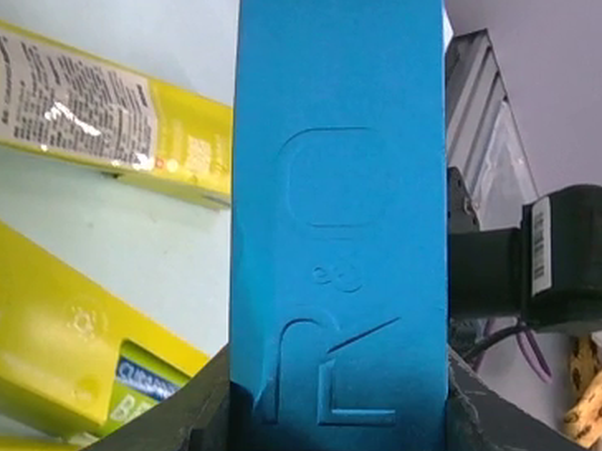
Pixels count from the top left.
By how much does the camera's distance to the spot at pixel (599, 162) exceed its distance to the spot at pixel (169, 80) (millimetres)? Number only.
439
Depth of the spot at pixel (488, 308) from the viewer (millimetres)? Number only.
414
Check if the spot at pixel (582, 175) is closer to camera than the spot at pixel (328, 270).
no
Please compute the straight-line distance between the spot at pixel (488, 308) and the spot at pixel (328, 270). (Unit: millimetres) Number only.
324
depth from camera for the spot at pixel (318, 189)
(Unit: millimetres) Number only.
120
